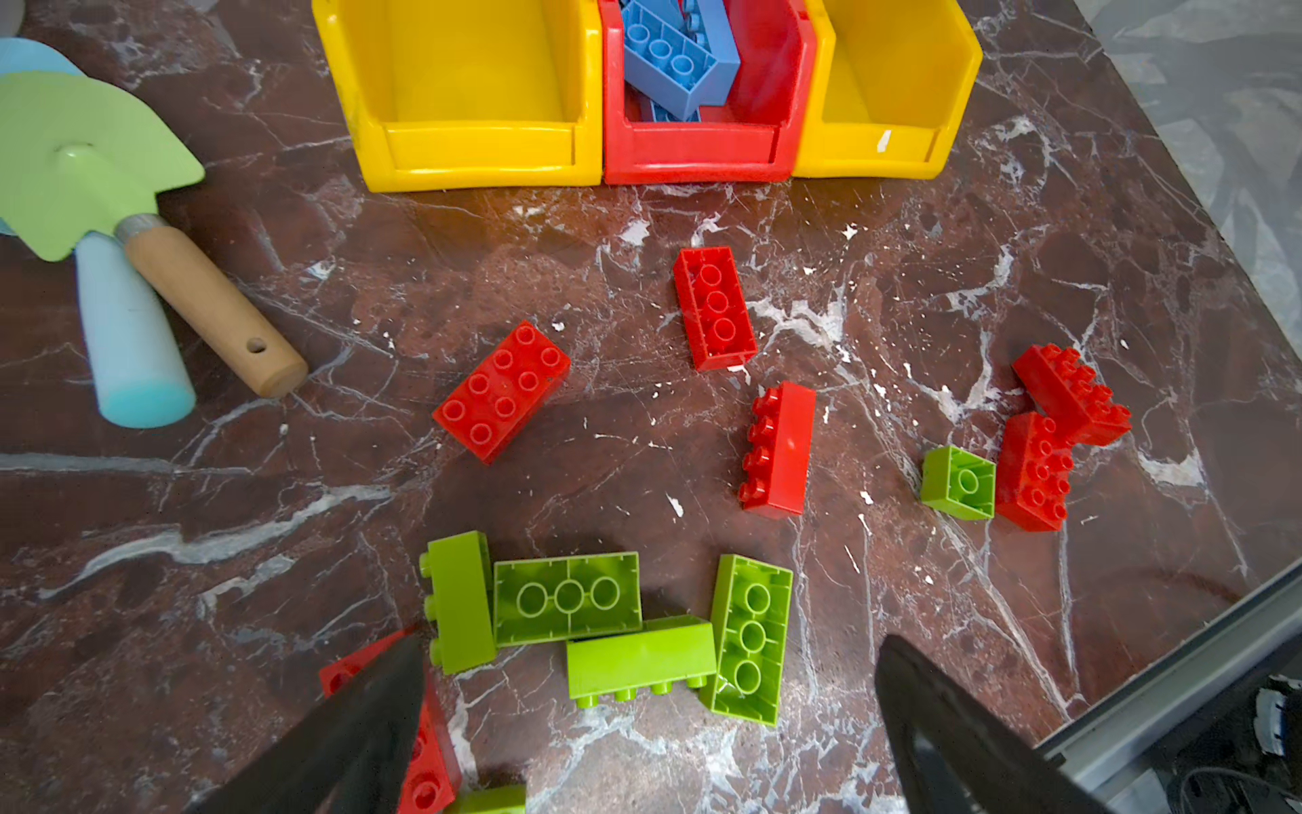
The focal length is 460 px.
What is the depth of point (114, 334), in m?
0.177
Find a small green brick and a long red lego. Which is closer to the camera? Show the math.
Small green brick: at (956, 473), depth ≈ 26.8 cm
Long red lego: at (495, 402), depth ≈ 21.9 cm
Compare the depths: 21.9 < 26.8
Closer: long red lego
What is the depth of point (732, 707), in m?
0.207
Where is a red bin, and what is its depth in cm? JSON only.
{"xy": [743, 142], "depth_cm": 27.2}
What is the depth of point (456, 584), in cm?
18.5
